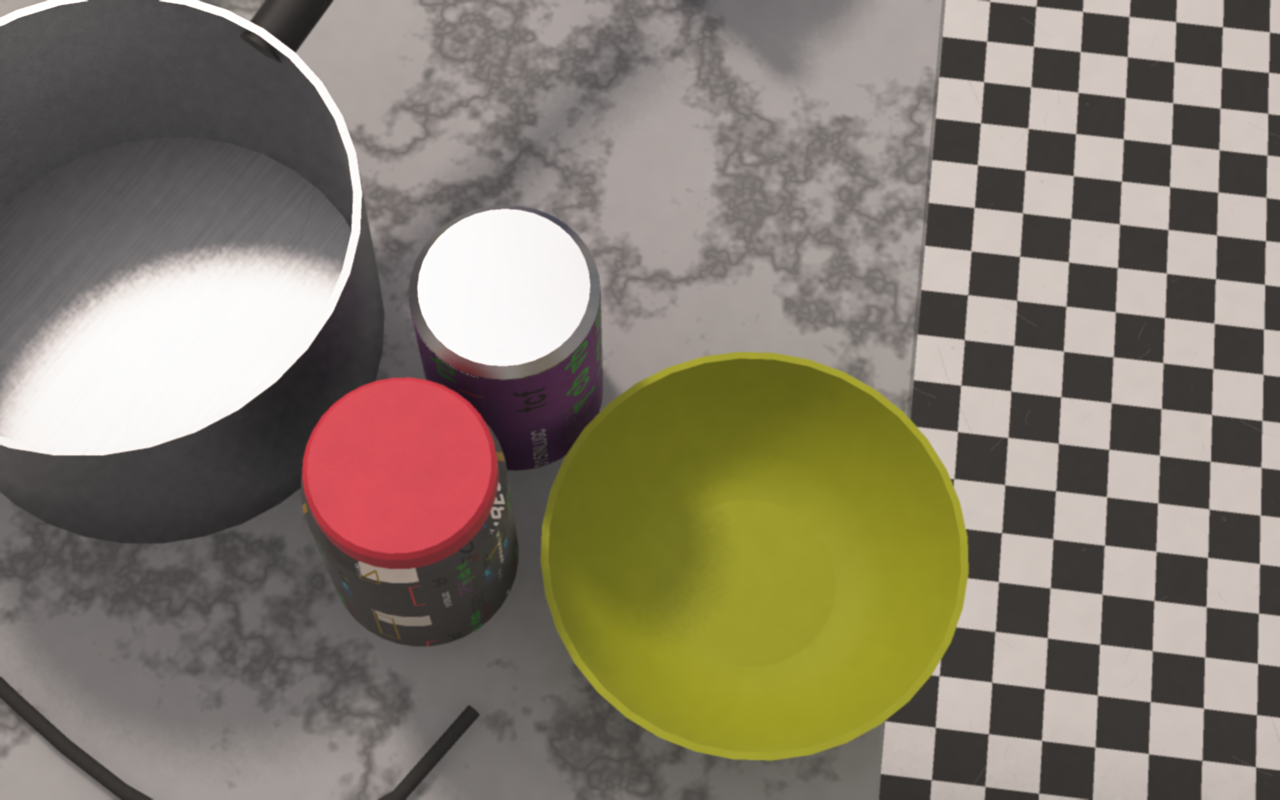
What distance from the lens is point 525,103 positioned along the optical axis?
98.1cm

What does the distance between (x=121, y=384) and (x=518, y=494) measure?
0.584ft

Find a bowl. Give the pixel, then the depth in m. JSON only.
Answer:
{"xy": [754, 556], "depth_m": 0.898}

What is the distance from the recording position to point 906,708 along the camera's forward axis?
1.73 metres

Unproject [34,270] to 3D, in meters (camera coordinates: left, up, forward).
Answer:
(0.266, 0.057, 0.944)

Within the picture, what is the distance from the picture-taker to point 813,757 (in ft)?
2.86

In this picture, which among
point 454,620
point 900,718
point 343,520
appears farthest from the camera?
point 900,718

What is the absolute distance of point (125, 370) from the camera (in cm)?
92.7

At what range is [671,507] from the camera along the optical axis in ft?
2.97

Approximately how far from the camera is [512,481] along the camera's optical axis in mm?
914

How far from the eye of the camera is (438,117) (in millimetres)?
978

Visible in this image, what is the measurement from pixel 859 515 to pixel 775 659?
0.07 m

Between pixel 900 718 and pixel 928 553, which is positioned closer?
pixel 928 553

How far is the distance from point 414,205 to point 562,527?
0.18 m

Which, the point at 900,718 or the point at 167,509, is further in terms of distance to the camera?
the point at 900,718

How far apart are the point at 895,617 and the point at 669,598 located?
0.306 ft

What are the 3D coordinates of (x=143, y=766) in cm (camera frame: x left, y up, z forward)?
(20.0, -14.8, 86.7)

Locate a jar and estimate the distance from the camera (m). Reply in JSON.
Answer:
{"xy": [411, 511], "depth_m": 0.787}

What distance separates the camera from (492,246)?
83.3 cm
